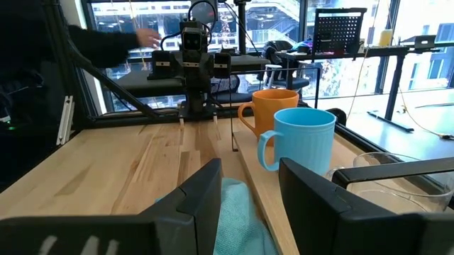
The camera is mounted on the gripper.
| gripper lateral delta to the blue mug seen at (303,132) | 0.08 metres to the right |
| sideways alignment to the orange-brown mug seen at (272,100) | 0.06 metres to the right |
| fingertips to the orange-brown mug seen at (272,100) along approach axis | 0.32 metres |
| fingertip plane to the blue mug seen at (303,132) | 0.18 metres |
